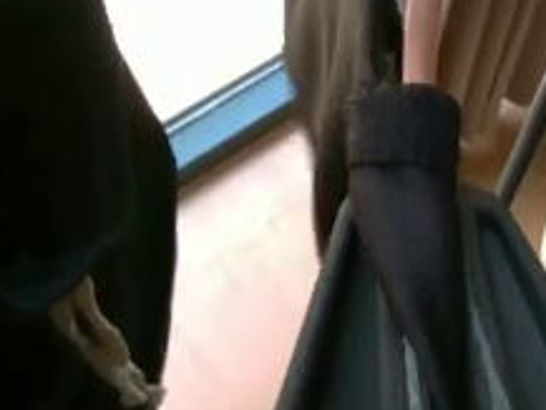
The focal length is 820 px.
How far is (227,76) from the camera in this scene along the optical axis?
1.468 meters

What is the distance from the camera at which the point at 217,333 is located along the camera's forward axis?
131.8 cm

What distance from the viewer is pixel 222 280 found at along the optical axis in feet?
4.471

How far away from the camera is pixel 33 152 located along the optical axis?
0.413 meters

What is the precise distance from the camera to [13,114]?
0.409 m

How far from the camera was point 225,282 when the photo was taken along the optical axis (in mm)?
1360

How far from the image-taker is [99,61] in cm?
41.1

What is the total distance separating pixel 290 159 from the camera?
1.469m

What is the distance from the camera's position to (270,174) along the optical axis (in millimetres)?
1459
